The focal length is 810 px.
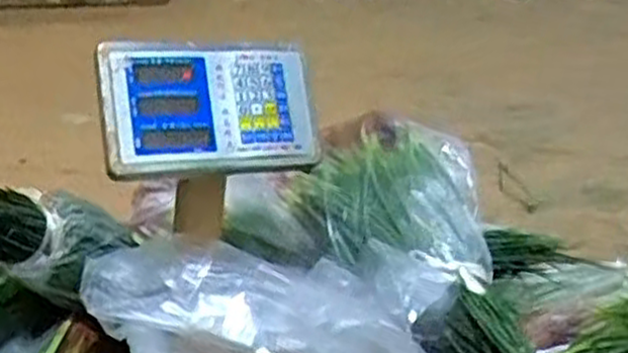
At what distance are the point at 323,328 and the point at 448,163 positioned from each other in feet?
1.314

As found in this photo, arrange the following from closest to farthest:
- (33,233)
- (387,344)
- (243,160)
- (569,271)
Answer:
(387,344) < (243,160) < (33,233) < (569,271)

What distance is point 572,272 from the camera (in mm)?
1114

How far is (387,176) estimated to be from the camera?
1.072m

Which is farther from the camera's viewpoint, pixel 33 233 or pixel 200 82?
pixel 33 233

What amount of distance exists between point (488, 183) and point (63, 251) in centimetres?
120.9

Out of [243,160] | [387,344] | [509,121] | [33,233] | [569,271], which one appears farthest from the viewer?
[509,121]

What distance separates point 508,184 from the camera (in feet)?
6.448

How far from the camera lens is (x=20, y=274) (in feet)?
3.330

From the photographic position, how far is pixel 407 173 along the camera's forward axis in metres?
1.055

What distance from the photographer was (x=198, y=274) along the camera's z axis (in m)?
0.891

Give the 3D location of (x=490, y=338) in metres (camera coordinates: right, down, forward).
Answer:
(0.188, 0.172, 0.867)

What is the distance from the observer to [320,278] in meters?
0.866

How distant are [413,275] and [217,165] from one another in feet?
0.804

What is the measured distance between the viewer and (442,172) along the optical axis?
3.546ft

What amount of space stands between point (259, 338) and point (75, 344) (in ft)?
1.196

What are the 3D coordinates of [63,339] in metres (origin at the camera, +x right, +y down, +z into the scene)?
(-0.322, 0.209, 1.033)

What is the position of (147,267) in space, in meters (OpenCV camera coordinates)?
(-0.188, 0.102, 0.907)

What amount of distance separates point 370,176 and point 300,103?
20.7 centimetres

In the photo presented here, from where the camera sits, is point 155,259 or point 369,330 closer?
point 369,330

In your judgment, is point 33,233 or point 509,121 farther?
point 509,121

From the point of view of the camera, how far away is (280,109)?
0.925 metres

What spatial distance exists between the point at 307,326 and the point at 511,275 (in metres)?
0.391
